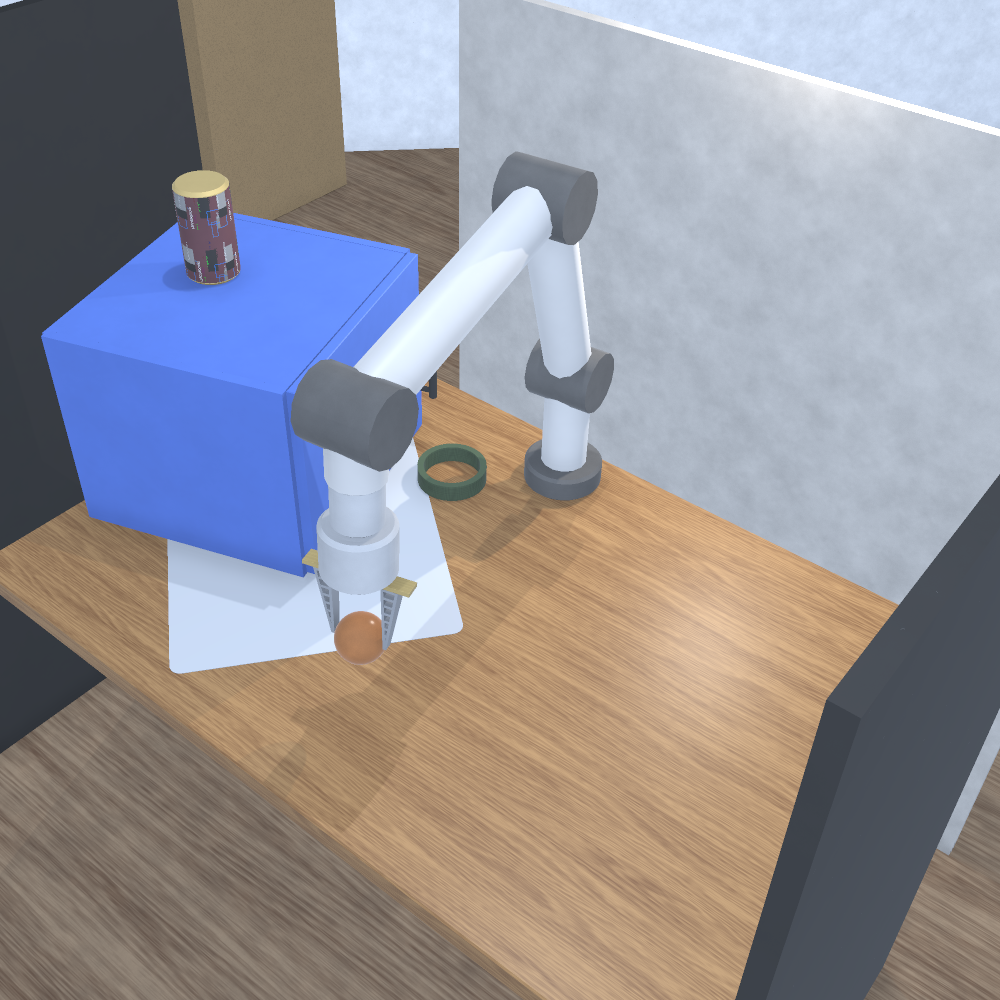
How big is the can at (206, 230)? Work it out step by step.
True size ≈ 13.2 cm
Edge pixels: (198, 171), (214, 284)
Apparent size = √((214 − 198)² + (284 − 171)²) = 114 px
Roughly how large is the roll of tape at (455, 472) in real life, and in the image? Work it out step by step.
True size ≈ 9.2 cm
Edge pixels: (417, 472), (486, 472)
Apparent size = 486 − 417 = 69 px
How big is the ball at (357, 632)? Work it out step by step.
True size ≈ 5.5 cm
Edge pixels: (356, 611), (360, 664)
Apparent size = √((360 − 356)² + (664 − 611)²) = 53 px
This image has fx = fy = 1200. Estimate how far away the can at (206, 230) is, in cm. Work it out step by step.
Distance = focal length × true size / apparent size = 1200 × 13.2 / 114 = 138.9 cm
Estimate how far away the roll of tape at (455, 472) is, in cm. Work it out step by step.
Distance = focal length × true size / apparent size = 1200 × 9.2 / 69 = 160.0 cm
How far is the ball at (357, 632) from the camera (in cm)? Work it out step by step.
Distance = focal length × true size / apparent size = 1200 × 5.5 / 53 = 124.5 cm
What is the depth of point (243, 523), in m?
1.449
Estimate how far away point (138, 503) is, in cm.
149.7
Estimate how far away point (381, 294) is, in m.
1.456
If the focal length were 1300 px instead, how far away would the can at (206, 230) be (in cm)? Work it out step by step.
Distance = focal length × true size / apparent size = 1300 × 13.2 / 114 = 150.5 cm
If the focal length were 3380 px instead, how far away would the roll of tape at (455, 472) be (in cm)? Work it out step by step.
Distance = focal length × true size / apparent size = 3380 × 9.2 / 69 = 450.7 cm
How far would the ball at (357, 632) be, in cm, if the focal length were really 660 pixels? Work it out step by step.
Distance = focal length × true size / apparent size = 660 × 5.5 / 53 = 68.5 cm
